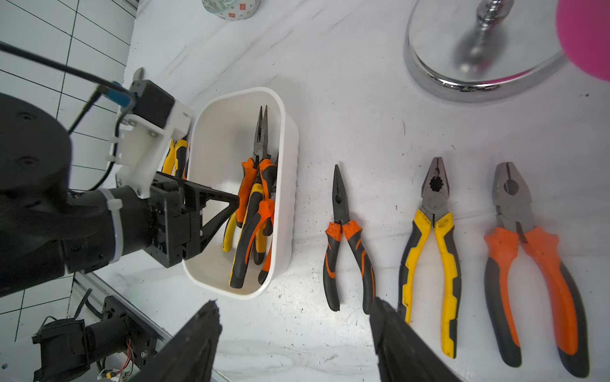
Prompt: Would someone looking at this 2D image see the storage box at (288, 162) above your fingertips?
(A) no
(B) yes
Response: B

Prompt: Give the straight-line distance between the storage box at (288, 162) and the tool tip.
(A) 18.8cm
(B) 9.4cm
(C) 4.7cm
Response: A

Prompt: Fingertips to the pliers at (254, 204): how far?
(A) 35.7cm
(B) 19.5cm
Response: B

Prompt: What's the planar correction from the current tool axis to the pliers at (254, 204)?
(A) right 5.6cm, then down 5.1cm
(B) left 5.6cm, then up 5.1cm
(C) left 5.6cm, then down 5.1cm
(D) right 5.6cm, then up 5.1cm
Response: C

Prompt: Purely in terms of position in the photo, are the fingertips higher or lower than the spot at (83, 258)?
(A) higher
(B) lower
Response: B

